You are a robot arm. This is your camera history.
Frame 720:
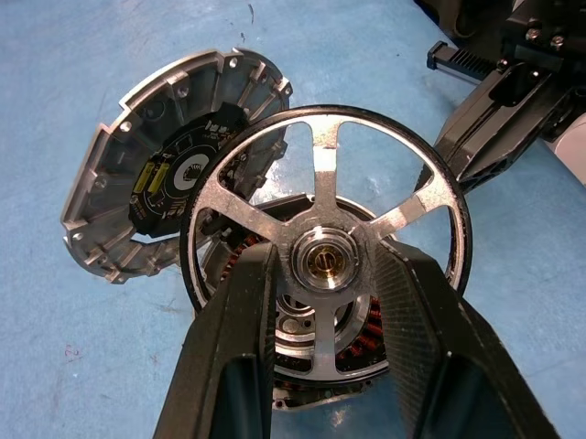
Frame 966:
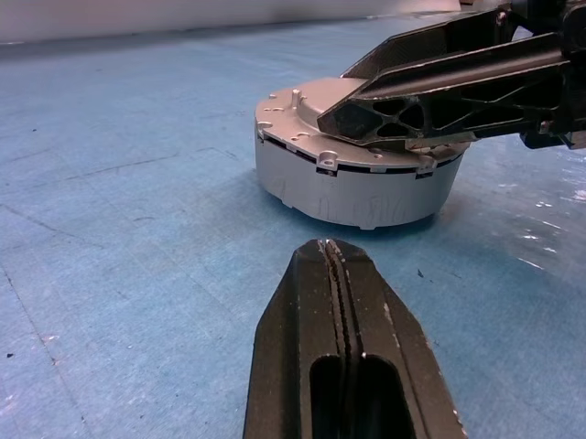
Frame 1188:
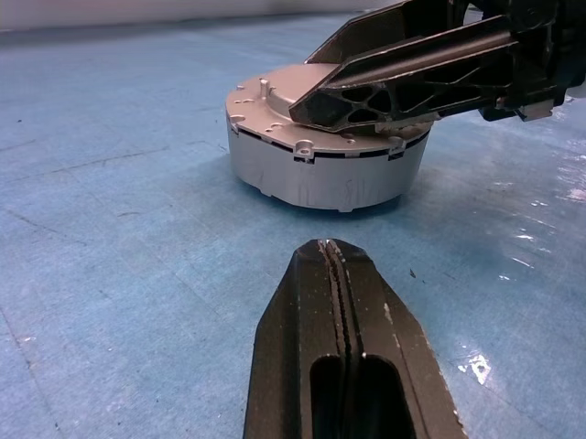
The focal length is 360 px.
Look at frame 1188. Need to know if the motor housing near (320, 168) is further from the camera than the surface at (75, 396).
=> yes
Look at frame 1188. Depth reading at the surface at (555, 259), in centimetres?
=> 14.9
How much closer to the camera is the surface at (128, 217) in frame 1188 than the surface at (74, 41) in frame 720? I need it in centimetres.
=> 17.7
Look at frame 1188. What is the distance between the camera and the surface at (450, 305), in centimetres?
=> 12.5
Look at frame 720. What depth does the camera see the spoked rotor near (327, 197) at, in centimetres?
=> 10.1
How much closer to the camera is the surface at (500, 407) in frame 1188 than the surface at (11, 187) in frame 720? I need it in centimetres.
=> 16.7
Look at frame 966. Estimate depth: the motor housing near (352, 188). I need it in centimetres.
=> 13.9
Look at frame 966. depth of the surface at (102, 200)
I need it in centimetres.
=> 17.3
